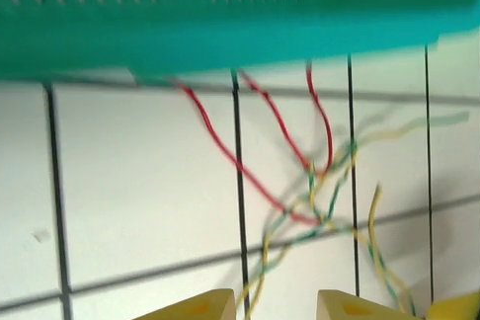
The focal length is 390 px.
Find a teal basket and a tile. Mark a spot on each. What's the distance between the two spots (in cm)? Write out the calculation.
Teal basket: at (58, 0), depth ~ 17.8 cm
Tile: at (6, 222), depth ~ 17.1 cm
Difference in the image plane ~ 10.3 cm
Depth difference = 17.8 - 17.1 = 0.7 cm
Total distance = sqrt(difference in the image plane**2 + depth difference**2) = sqrt(10.3**2 + 0.7**2) = 10.3 cm
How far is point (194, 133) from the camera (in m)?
0.221
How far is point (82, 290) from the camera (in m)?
0.189
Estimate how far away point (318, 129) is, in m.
0.275
